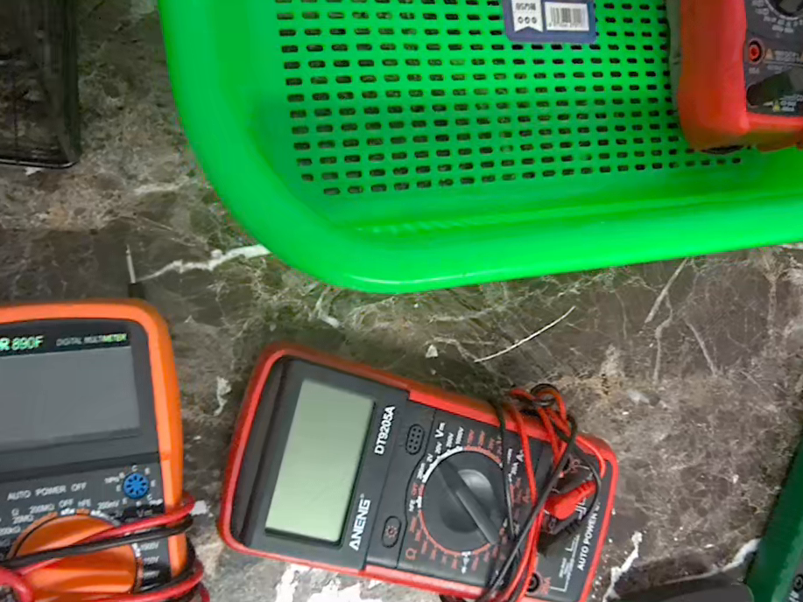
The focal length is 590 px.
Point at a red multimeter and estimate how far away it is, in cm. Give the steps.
Location: (381, 483)
Endpoints: (403, 583), (435, 389)
Span in the image = √((435 − 403)² + (583 − 389)²) = 197 px
Actual span ≈ 8.3 cm
Depth = focal length × actual span / span in the image = 590 × 8.3 / 197 = 24.9 cm
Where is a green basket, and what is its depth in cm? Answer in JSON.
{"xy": [422, 155], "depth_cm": 28.3}
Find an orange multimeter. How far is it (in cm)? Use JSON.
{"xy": [77, 599], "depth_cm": 21.1}
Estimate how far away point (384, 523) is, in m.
0.26
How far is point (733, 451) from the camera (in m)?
0.36
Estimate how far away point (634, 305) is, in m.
0.33
